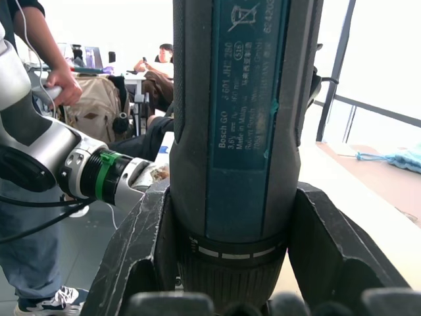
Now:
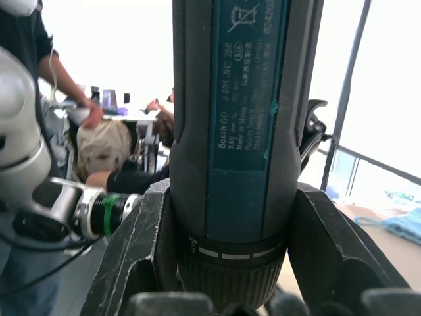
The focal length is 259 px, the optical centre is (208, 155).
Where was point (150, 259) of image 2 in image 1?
on the gripper
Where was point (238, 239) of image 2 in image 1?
on the gripper
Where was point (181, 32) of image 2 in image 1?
on the gripper
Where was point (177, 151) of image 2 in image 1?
on the gripper
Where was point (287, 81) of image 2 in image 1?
on the gripper
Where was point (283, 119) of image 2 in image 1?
on the gripper
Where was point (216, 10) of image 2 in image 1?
on the gripper
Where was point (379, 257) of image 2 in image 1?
on the gripper
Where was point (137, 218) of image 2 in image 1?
on the gripper
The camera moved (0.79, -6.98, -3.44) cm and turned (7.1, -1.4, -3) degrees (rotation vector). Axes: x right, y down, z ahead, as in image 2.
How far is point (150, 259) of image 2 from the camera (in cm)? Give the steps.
In image 1: it moves with the camera, so can't triangulate
Estimated depth ≈ 5.6 cm
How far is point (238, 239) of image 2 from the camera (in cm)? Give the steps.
In image 1: it moves with the camera, so can't triangulate
Estimated depth ≈ 7.1 cm
